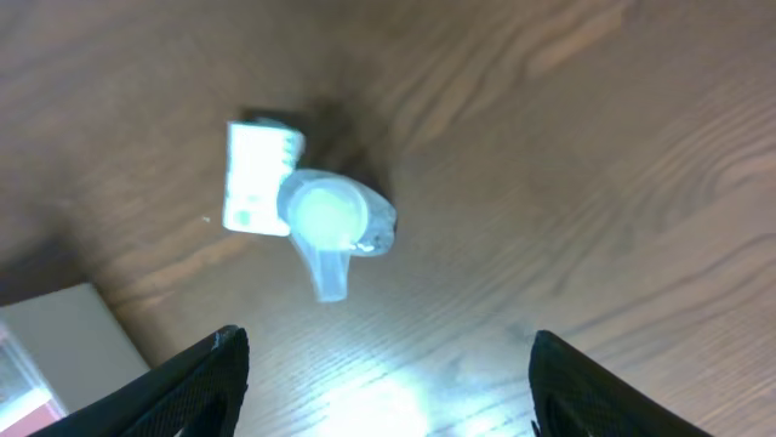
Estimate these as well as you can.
If the end effector travels 0.2m straight along where it's pointed, does it stop short of the bottle at (337, 216)?
Answer:
No
how far left-right is the bottle at (337, 216) relative to the hand
Answer:
Left by 0.026m
